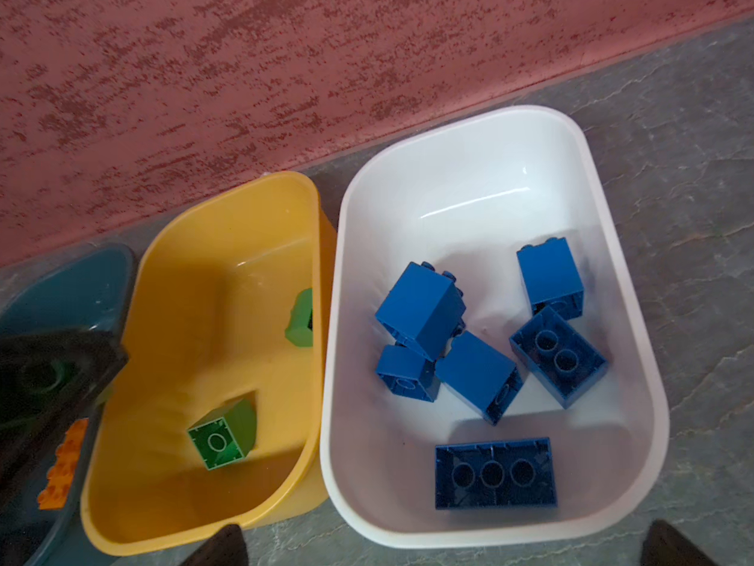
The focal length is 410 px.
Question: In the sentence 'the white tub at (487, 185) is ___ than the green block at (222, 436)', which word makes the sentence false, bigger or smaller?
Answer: smaller

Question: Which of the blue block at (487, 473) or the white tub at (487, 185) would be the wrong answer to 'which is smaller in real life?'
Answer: the white tub

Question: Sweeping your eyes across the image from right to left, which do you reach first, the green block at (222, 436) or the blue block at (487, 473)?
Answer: the blue block

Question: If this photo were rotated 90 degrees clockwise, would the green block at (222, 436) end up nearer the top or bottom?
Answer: top

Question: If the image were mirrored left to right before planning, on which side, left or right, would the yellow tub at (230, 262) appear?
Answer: right

